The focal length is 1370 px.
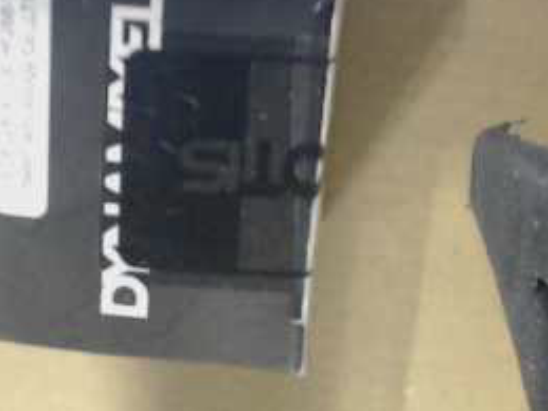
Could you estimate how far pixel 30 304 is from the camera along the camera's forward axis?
0.590ft

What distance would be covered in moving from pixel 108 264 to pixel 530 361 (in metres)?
0.06

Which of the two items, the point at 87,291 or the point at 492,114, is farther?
the point at 492,114

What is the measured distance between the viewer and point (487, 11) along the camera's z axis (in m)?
0.22

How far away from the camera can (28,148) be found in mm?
173

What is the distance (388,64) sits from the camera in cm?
22.0

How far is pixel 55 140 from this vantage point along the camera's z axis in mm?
172

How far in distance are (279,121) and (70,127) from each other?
26mm

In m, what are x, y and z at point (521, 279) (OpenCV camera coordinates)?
(0.025, 0.007, 0.139)

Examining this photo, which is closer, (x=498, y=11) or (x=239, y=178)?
(x=239, y=178)

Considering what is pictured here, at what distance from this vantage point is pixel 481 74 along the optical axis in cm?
22.0

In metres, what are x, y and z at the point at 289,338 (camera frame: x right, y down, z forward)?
(0.002, 0.017, 0.178)

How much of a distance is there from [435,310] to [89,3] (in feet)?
0.31

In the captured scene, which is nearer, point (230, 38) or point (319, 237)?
point (230, 38)

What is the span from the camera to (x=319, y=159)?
0.560 feet

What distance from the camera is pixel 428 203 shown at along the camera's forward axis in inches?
8.97

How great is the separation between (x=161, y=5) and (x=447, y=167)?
7.6 cm

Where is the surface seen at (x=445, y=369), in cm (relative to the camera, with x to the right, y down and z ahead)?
(2.9, 2.8, 23.8)

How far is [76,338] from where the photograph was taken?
181 millimetres

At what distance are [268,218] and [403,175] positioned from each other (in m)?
0.06

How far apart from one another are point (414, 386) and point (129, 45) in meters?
0.10
